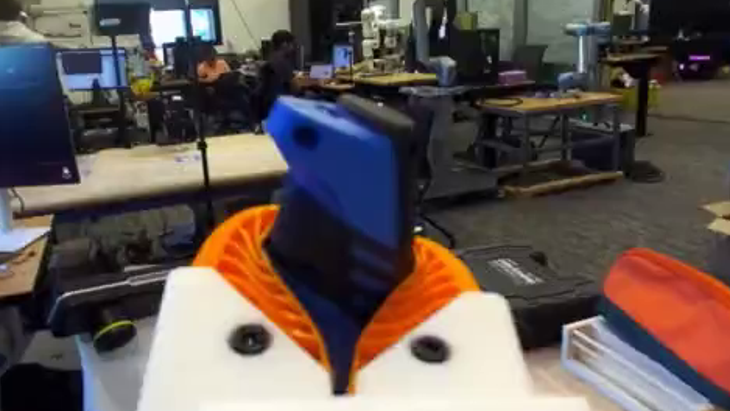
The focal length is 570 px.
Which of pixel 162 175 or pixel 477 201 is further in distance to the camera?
pixel 477 201

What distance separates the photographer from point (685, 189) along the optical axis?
14.098 ft

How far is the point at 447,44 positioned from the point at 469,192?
107.2cm

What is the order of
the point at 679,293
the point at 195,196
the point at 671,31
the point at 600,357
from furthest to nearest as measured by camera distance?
the point at 671,31 → the point at 195,196 → the point at 600,357 → the point at 679,293

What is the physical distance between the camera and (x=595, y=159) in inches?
187.09

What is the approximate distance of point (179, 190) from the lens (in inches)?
67.95

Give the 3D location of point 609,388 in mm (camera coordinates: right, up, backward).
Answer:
(280, -210, -683)

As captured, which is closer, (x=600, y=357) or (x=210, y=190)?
(x=600, y=357)

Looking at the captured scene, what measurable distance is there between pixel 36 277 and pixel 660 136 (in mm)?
6060

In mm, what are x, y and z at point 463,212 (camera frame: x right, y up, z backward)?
(667, -46, -3967)

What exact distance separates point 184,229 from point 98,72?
1096 millimetres

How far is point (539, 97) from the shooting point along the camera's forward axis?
4162 mm

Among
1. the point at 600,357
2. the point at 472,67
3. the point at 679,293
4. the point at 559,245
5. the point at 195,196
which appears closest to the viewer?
the point at 679,293

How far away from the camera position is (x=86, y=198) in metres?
1.639

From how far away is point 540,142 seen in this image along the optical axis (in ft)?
15.759

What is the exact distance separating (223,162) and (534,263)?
4.491ft

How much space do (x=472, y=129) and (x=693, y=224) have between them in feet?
6.251

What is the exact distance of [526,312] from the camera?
76.9 centimetres

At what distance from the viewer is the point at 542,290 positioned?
0.815 m

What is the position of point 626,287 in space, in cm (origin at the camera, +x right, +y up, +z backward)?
(31.3, -9.8, -71.0)

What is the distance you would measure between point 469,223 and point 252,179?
7.189ft

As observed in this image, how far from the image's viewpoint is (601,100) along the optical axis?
4.037 m

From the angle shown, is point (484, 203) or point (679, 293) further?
point (484, 203)
